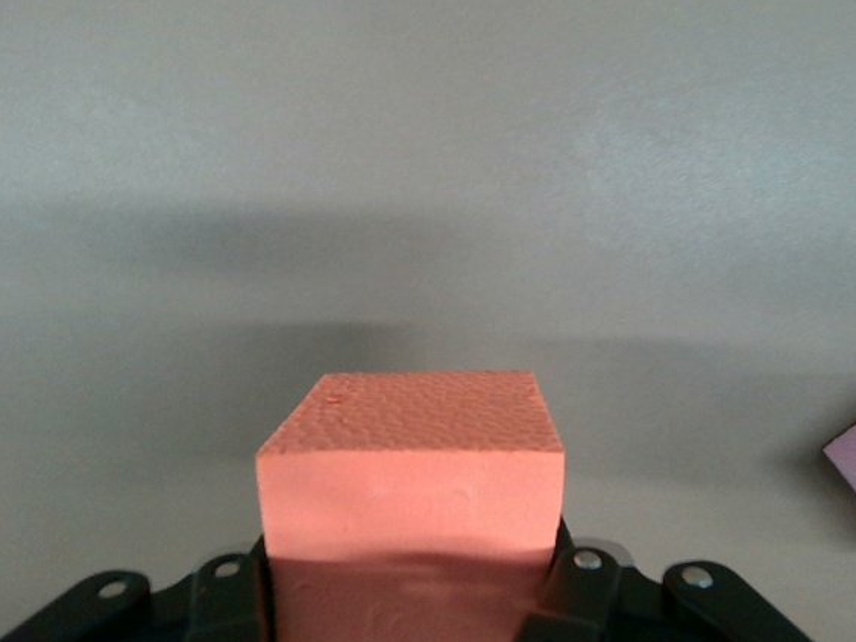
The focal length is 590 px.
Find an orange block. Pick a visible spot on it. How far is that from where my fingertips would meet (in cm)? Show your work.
Where the fingertips would meet: at (423, 503), depth ≈ 16.4 cm
Orange block: at (413, 484), depth ≈ 10.8 cm
Ahead = object depth - fingertip depth = 10.8 - 16.4 = -5.6 cm
Right of the fingertips ≈ 0.2 cm
Down from the fingertips ≈ -2.4 cm
Straight-line distance = sqrt(ahead^2 + right^2 + down^2) = sqrt((-5.6)^2 + 0.2^2 + (-2.4)^2) = 6.1 cm
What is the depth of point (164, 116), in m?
0.265
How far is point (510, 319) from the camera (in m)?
0.273
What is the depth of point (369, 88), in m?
0.260
